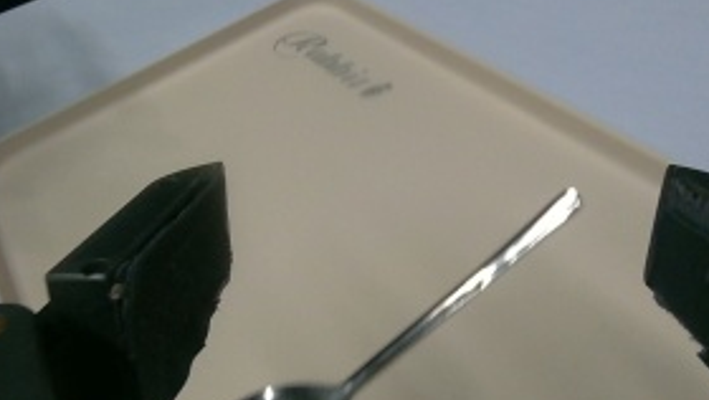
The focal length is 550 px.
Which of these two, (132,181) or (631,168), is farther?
(132,181)

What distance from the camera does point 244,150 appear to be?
31.1cm

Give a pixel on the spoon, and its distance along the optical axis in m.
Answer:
[406, 343], 0.219 m

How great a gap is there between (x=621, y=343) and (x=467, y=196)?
0.305ft

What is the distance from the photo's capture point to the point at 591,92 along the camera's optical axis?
0.297 meters

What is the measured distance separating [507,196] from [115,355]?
217mm

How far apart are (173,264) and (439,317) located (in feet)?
0.536

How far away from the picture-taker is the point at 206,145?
32.0cm

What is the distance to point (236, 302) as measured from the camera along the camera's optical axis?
246 mm

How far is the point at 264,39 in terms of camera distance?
38.4 cm

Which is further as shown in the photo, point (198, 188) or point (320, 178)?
point (320, 178)

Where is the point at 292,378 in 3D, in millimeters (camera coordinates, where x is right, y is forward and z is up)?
(-24, 218, -69)

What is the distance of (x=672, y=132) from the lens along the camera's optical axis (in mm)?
267

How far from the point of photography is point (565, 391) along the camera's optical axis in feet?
0.641

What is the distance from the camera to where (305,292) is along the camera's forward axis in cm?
24.3

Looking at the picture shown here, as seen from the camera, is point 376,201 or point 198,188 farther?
point 376,201

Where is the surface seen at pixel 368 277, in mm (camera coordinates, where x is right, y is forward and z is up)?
(6, 242, -33)

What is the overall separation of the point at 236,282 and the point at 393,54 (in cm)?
17.8
